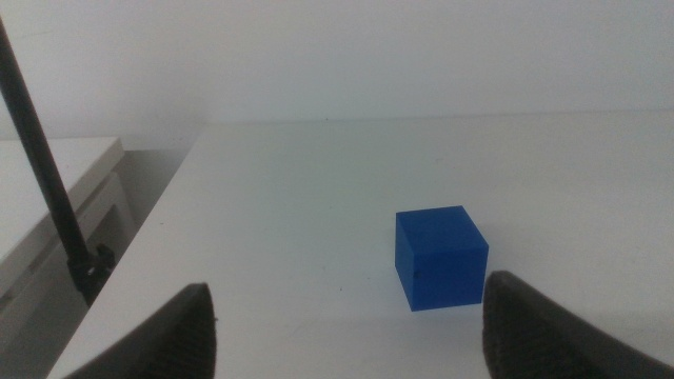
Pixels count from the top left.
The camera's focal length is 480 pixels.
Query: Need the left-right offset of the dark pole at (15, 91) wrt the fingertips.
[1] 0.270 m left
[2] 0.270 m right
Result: [1]
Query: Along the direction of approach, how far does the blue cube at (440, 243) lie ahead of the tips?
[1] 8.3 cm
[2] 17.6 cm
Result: [2]
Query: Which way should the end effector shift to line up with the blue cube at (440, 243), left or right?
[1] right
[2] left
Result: [1]
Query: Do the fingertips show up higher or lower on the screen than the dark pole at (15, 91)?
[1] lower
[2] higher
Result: [1]
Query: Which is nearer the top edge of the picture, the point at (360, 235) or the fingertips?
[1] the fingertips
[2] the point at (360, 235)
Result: [2]
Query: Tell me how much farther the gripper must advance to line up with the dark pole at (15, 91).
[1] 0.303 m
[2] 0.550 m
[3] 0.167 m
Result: [1]
